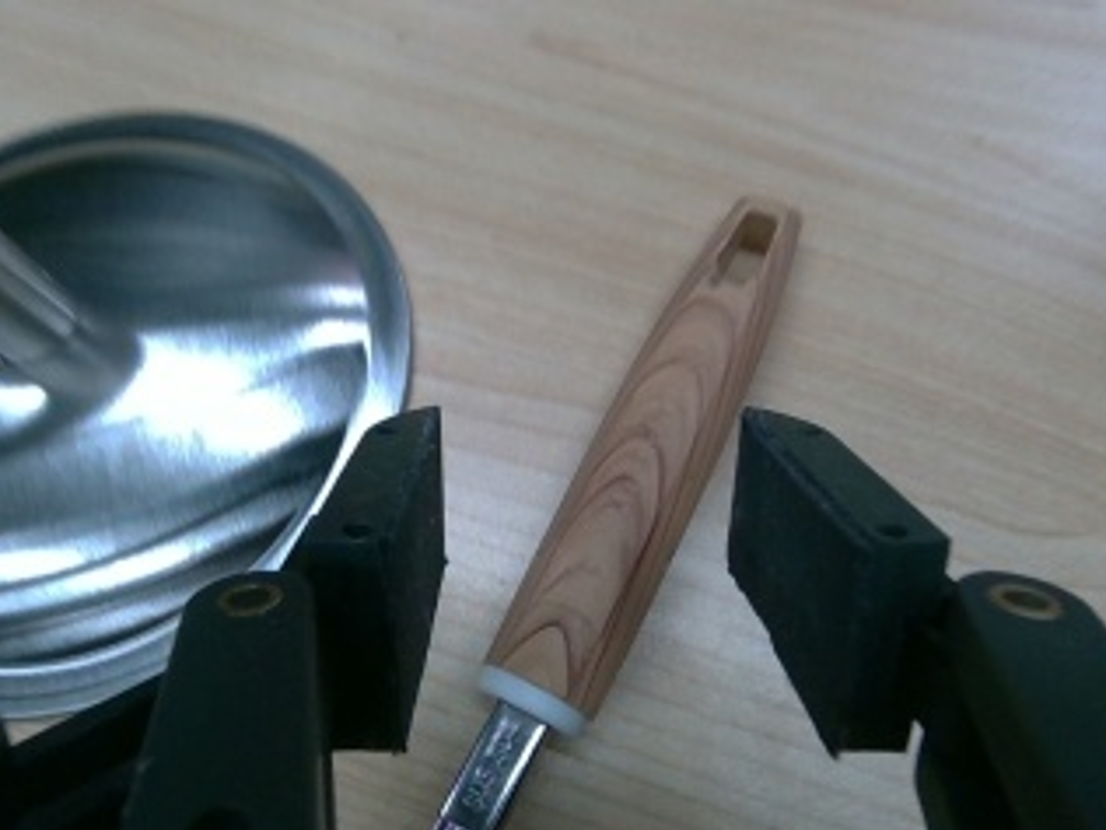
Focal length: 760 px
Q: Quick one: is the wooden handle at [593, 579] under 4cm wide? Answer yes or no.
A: yes
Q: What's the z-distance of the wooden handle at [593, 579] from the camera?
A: 13cm
